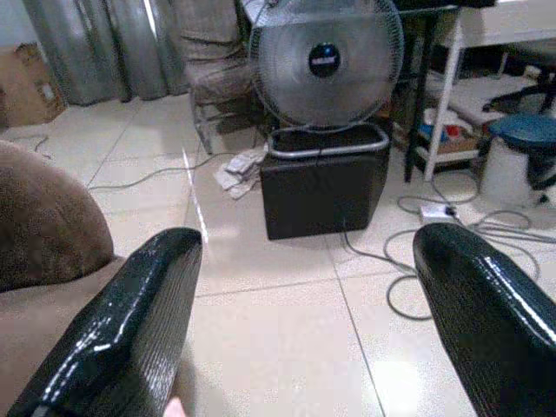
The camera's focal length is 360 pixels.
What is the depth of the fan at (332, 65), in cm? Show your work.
Real size ≈ 42.8 cm
Edge pixels: (254, 80), (402, 53)
Size in the image = √((402 − 254)² + (80 − 53)²) = 150 px
Depth = focal length × real size ÷ size in the image = 360 × 42.8 ÷ 150 = 102.7 cm
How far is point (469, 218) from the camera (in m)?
1.26
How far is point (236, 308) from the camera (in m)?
1.04
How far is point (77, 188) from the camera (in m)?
0.69
